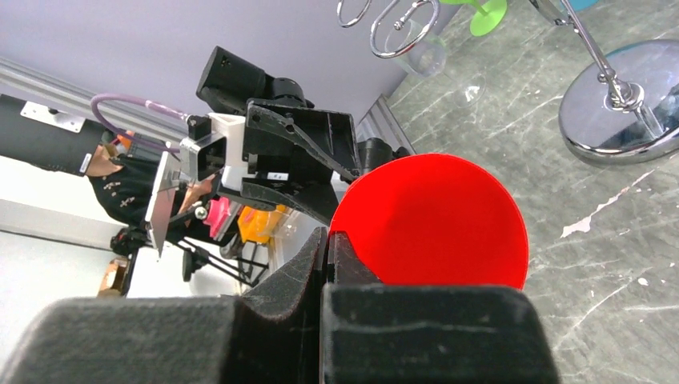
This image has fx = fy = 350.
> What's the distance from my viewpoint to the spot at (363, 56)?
The depth of the spot at (363, 56) is 762 millimetres.
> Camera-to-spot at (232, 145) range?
Seen from the camera, the spot at (232, 145) lies at a depth of 345 millimetres.
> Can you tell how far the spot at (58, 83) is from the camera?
The distance from the camera to the spot at (58, 83) is 655 millimetres.
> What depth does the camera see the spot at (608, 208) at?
The spot at (608, 208) lies at roughly 387 millimetres from the camera.
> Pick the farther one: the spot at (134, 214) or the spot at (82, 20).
For the spot at (134, 214) versus the spot at (82, 20), the deeper object is the spot at (134, 214).
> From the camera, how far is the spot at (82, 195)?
Judging by eye, the spot at (82, 195) is 2814 millimetres from the camera.
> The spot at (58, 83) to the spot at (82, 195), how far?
Taking depth into account, the spot at (58, 83) and the spot at (82, 195) are 2701 millimetres apart.
